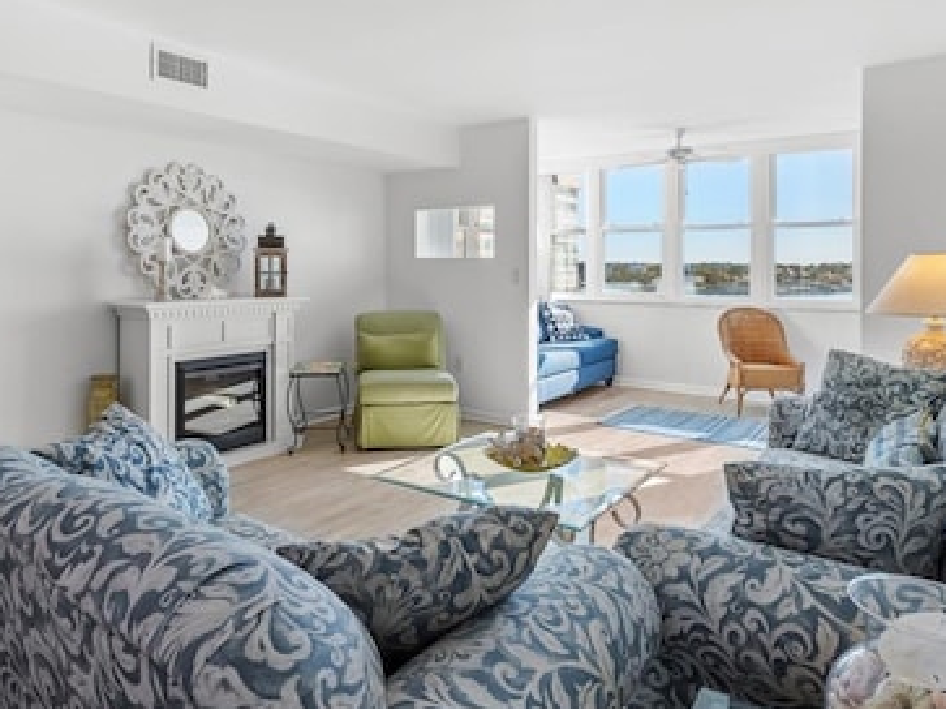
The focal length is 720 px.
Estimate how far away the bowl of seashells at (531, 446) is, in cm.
285.2
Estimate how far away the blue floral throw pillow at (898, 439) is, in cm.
219.7
